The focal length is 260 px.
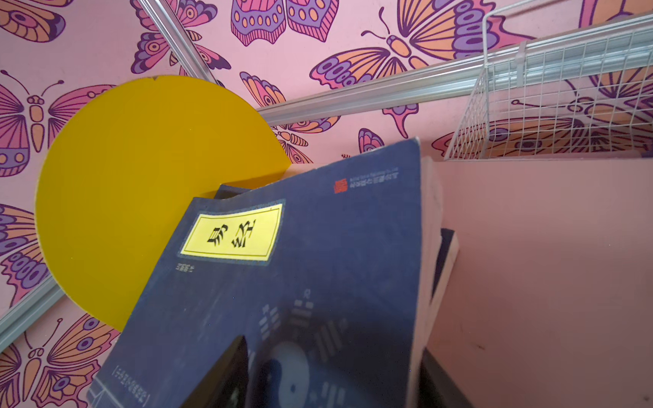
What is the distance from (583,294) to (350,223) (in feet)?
0.311

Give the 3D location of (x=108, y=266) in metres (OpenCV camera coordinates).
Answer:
(-0.148, 0.040, 0.172)

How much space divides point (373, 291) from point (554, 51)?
292 millimetres

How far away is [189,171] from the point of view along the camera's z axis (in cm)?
20.6

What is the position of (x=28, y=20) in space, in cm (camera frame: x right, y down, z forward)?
(-44.8, -25.9, 37.7)

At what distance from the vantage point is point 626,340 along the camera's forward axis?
89mm

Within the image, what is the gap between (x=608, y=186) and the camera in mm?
125

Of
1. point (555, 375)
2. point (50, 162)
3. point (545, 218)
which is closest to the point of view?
point (555, 375)

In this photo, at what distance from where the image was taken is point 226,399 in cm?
7.3

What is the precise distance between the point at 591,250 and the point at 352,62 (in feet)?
1.154

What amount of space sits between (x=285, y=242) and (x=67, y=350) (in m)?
0.568

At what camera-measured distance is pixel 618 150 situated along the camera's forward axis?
29.0 centimetres

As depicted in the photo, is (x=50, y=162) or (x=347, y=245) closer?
(x=347, y=245)

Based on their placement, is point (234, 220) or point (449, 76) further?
point (449, 76)

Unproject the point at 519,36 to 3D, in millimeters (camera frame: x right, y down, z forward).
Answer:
(200, -163, 269)

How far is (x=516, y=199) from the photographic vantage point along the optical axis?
14.2cm

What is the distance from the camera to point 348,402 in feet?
0.245

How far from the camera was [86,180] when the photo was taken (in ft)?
0.527

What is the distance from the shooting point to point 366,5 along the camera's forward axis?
32.1 centimetres

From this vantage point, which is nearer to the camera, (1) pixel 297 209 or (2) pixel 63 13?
(1) pixel 297 209

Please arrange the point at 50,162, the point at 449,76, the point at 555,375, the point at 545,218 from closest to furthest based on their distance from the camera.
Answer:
the point at 555,375
the point at 545,218
the point at 50,162
the point at 449,76

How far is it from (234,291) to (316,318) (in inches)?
2.15

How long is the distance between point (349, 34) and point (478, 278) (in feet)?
1.133
